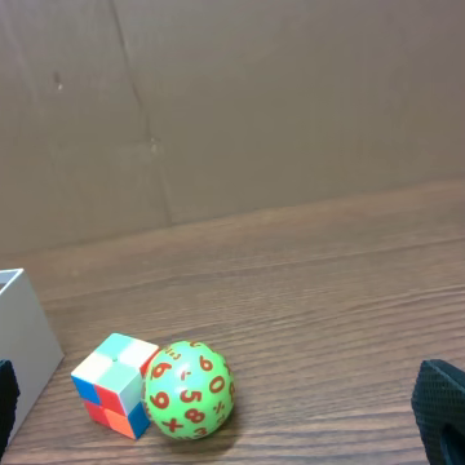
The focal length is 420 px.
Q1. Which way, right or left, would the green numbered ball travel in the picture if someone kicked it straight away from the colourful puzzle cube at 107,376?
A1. right

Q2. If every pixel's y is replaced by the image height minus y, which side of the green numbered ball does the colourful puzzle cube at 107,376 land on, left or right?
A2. left

